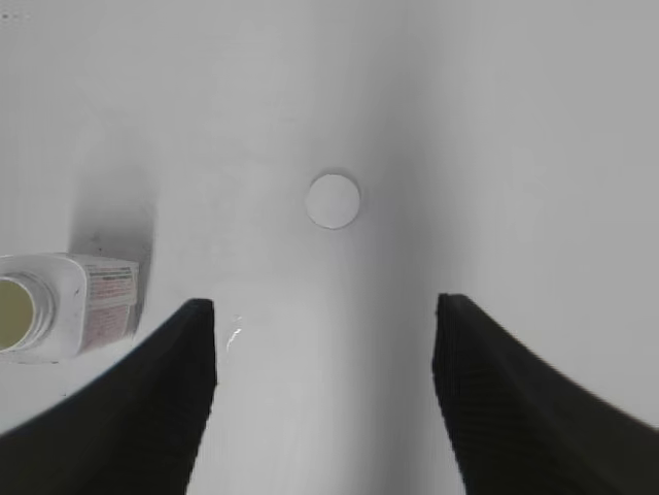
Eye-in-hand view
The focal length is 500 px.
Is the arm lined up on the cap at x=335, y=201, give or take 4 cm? No
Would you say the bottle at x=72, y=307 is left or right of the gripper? Left
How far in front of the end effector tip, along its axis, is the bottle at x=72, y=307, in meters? 0.129 m
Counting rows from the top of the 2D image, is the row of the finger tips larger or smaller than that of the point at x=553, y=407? Smaller
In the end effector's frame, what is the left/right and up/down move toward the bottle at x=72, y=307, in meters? 0.130 m to the left / 0.074 m down
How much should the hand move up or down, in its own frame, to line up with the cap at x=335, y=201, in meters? 0.058 m down
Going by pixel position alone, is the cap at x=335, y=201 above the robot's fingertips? Yes
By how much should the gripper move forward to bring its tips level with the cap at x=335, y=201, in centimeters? 23.6 cm
